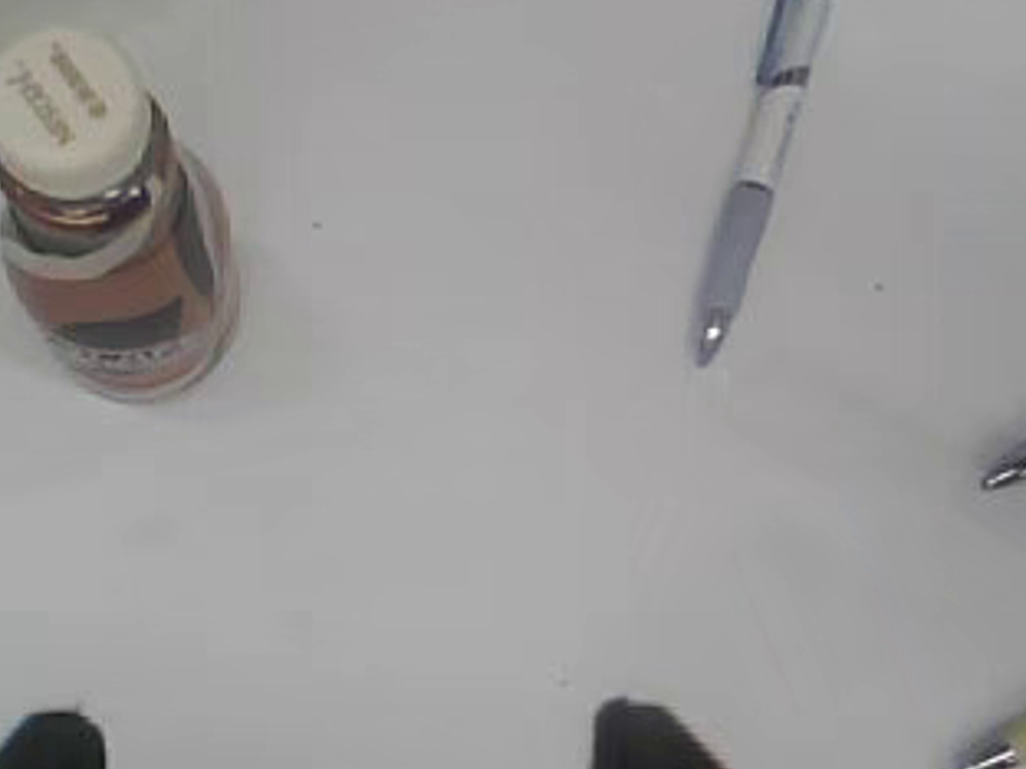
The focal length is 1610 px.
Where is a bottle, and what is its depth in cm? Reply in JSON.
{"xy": [120, 231], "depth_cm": 34.9}
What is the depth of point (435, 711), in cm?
45.3
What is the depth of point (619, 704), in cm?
45.4
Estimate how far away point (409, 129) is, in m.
0.488
